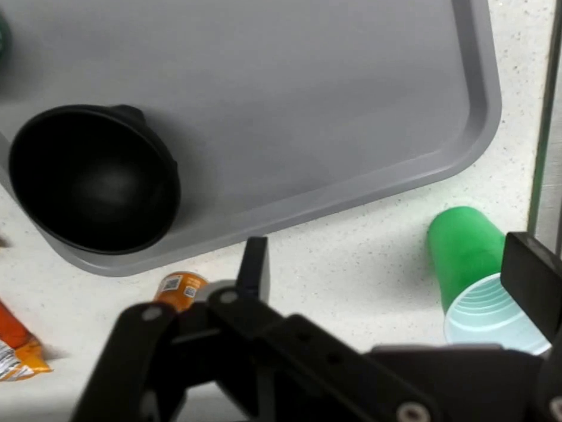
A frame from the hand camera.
### Find the true width of the black bowl. [inches]
Write none for anything that's not in the picture.
4.8 in, roughly.

### Where in the image can you see an orange can? Write none for anything that's not in the picture.
column 180, row 289

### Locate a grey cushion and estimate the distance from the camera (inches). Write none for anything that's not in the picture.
none

